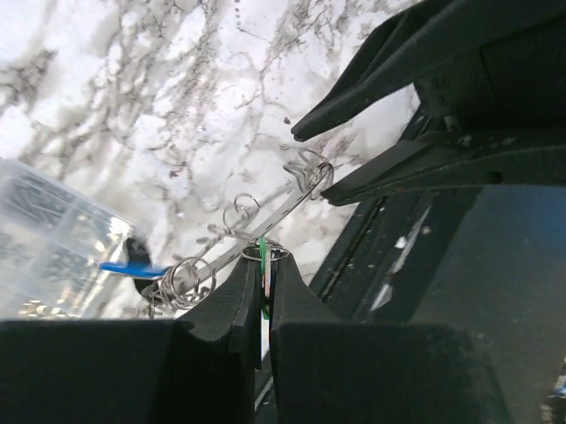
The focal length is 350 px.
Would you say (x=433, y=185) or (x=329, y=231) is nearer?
(x=433, y=185)

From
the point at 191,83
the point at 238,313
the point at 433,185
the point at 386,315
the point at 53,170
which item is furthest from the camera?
the point at 386,315

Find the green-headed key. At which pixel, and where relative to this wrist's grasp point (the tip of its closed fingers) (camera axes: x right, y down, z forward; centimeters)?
(262, 247), offset (-0.3, -0.6, -1.3)

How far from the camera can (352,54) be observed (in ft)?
1.517

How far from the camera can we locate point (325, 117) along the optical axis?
6.45 inches

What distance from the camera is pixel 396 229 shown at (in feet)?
1.572

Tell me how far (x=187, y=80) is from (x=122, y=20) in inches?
3.57

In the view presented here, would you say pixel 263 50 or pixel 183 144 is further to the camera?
pixel 263 50

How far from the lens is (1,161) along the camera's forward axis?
0.338 meters

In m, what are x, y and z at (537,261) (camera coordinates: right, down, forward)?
(0.408, 0.073, 0.557)

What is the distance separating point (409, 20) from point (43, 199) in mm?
344

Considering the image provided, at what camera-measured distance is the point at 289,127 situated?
43.3cm

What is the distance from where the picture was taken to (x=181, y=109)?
1.290 ft

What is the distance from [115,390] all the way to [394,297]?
0.480m

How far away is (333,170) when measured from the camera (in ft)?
1.477

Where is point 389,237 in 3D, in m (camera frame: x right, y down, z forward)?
(0.142, 0.029, 0.475)

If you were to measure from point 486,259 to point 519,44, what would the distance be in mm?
463

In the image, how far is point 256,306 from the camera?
98mm
